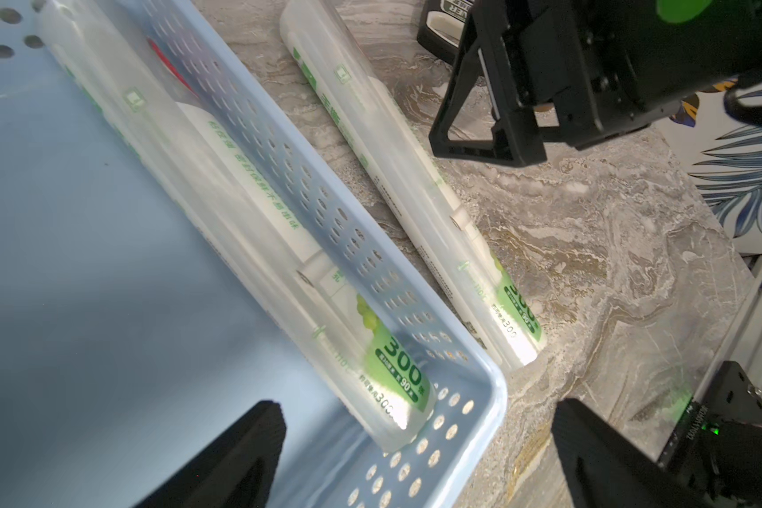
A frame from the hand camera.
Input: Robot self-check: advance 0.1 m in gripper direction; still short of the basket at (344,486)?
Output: Nope
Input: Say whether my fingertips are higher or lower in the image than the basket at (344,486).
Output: Higher
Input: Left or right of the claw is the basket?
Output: Left
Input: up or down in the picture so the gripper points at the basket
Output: Down
